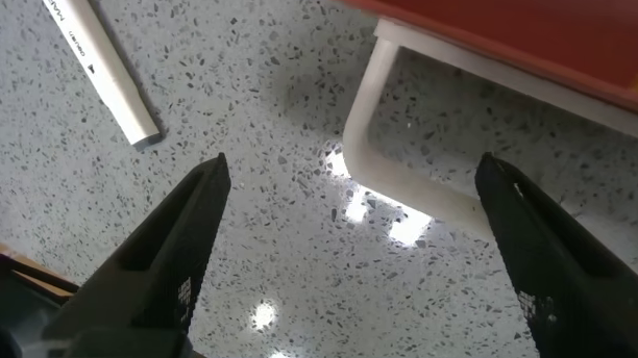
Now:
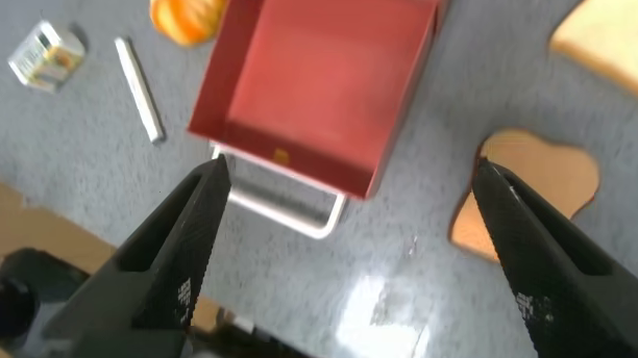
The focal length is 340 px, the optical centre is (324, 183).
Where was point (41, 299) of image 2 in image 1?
[20, 341]
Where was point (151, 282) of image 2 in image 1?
on the gripper
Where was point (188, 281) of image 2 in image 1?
on the gripper
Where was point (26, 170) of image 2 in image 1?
out of view
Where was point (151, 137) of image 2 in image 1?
[131, 139]
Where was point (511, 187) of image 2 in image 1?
on the gripper
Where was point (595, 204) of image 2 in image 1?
out of view
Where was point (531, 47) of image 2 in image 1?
out of view
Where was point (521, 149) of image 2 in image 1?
out of view
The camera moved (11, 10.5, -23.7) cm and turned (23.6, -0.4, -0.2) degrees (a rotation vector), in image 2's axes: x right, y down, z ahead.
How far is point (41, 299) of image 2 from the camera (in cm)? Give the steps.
Same point in image 1: (20, 341)
Lens distortion: small
Corrected for the turn = (20, 341) rotated by (-23.6, 0.4, 0.2) degrees = (-87, 563)
Shift in y = 563 - 299 = 264 px
Pixels from centre = 563 - 183 = 380 px
Depth = (focal length · move down - pixels from centre · move ahead) / shift = (340 · 10.5 - 380 · (-23.7)) / 264 = (3570 - (-9006)) / 264 = 12576 / 264 = 47.6 cm
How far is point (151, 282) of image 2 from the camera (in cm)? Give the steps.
Same point in image 1: it moves with the camera, so can't triangulate
Depth by eye ≈ 7.1 cm
